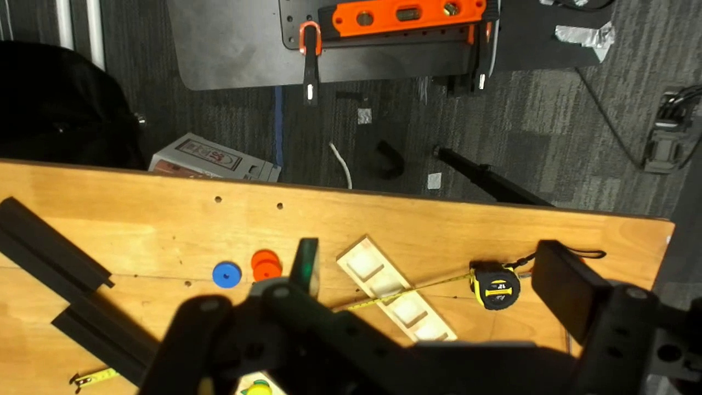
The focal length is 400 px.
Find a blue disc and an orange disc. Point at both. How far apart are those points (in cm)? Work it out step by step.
Blue disc: pixel (227, 272), depth ≈ 54.2 cm
Orange disc: pixel (269, 269), depth ≈ 53.2 cm
Gap across the image ≈ 5.9 cm
Depth gap = 54.2 - 53.2 = 1.0 cm
Total distance = sqrt(gap across the image^2 + depth gap^2) = sqrt(5.9^2 + 1.0^2) = 6.0 cm
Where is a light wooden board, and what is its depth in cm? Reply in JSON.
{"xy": [147, 221], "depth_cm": 52.4}
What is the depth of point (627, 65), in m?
1.377
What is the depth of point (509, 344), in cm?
9.8
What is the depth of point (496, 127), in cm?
140.9
